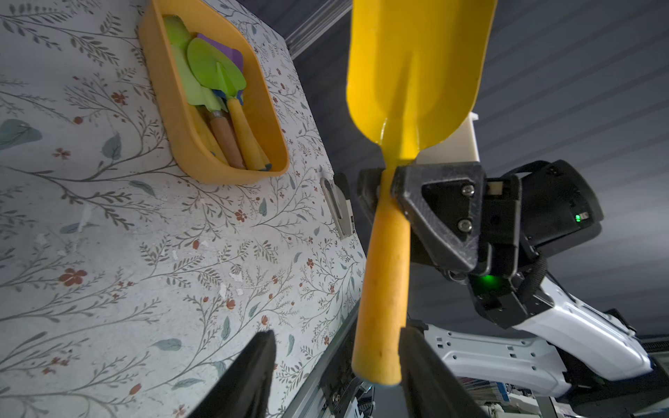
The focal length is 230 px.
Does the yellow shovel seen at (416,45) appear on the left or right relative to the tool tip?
right
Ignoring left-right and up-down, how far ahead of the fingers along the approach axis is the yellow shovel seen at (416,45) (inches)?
3 inches
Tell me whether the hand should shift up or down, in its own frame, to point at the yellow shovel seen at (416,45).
up
